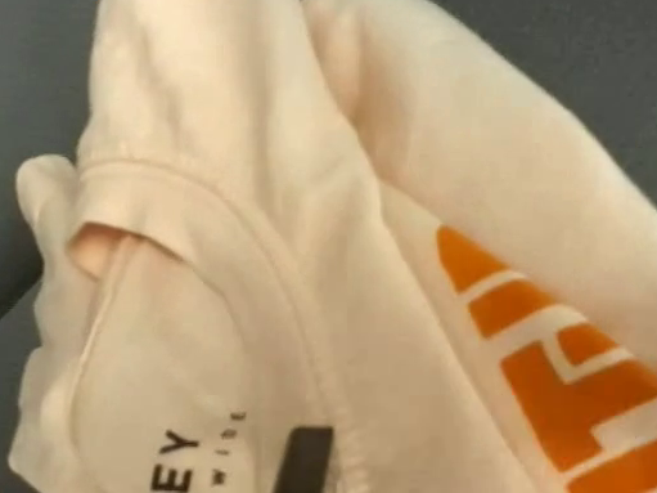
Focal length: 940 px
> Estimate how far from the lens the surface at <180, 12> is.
The depth is 19.8 cm.
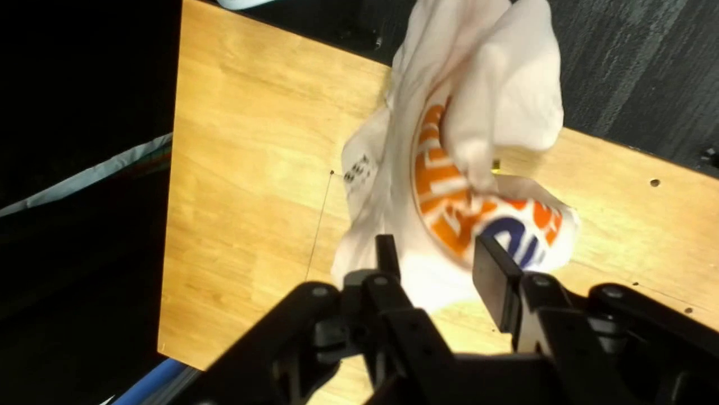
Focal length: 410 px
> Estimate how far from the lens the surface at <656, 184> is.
The depth is 44.3 cm.
